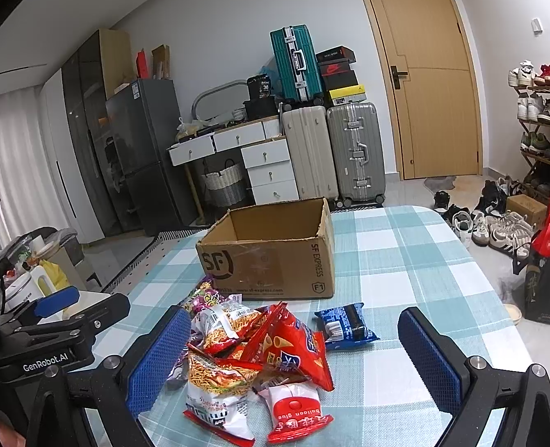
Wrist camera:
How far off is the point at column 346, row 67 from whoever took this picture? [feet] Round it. 5 feet
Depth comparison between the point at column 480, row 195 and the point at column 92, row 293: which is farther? the point at column 480, row 195
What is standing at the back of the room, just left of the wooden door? A grey suitcase
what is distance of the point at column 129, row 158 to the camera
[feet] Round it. 6 feet
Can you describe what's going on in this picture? A robotic gripper with blue-padded fingers reaches over a table covered in a pale checked cloth, where colourful packets lie in front of an open cardboard box. Behind it is a lived-in room with suitcases, a dark refrigerator, white drawers and a wooden door. Shoes are scattered on the floor and stacked on a rack at the right.
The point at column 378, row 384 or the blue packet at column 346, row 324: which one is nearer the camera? the point at column 378, row 384
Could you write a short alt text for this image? A robot gripper hovers over shiny packets and an open cardboard box on a checked tabletop in a cluttered home.
